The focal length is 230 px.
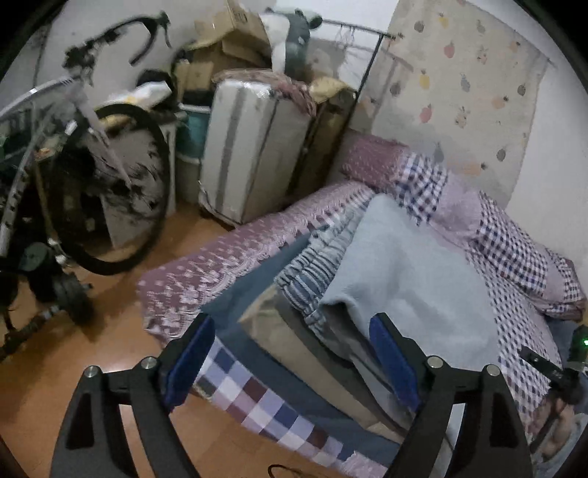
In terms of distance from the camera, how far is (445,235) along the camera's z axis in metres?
0.77

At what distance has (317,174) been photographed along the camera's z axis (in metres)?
1.29

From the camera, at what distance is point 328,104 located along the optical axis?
1.03 metres

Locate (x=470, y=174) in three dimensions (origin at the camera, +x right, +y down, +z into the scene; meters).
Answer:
(1.136, -0.510, 1.013)

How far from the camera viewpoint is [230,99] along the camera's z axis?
2.514 feet

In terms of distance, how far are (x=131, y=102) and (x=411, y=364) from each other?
3.705ft

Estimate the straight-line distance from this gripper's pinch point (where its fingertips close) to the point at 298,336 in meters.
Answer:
0.09

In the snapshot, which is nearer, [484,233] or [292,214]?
[292,214]

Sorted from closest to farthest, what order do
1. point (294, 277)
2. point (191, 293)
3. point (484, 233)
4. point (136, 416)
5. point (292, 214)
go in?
point (136, 416)
point (294, 277)
point (191, 293)
point (292, 214)
point (484, 233)

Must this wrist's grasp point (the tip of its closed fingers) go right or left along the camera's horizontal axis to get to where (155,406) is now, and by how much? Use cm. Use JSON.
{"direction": "left", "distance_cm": 4.0}

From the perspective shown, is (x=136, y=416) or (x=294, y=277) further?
(x=294, y=277)

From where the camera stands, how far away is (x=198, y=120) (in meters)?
0.91

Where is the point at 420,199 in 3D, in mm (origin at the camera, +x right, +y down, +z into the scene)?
(546, -234, 813)

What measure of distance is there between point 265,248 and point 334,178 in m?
1.16

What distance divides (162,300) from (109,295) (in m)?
0.65

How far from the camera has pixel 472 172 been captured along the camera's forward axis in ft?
3.30

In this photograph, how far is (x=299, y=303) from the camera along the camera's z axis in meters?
0.21

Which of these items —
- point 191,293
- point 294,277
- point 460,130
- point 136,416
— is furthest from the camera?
point 460,130

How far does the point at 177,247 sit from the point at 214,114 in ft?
2.08

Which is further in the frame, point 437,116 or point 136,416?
point 437,116

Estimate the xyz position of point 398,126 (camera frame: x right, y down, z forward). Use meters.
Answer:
(0.681, -0.810, 1.139)

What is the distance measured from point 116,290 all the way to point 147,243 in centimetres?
26.7

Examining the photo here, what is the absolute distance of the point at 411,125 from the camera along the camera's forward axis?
43.13 inches

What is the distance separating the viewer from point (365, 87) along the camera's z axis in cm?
111.1

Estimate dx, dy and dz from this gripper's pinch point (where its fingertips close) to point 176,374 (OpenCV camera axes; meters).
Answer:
(-0.040, 0.008, -0.066)

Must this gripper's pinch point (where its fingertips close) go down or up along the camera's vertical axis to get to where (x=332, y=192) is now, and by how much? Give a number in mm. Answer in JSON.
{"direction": "up", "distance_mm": 219}

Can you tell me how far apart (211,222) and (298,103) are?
747mm
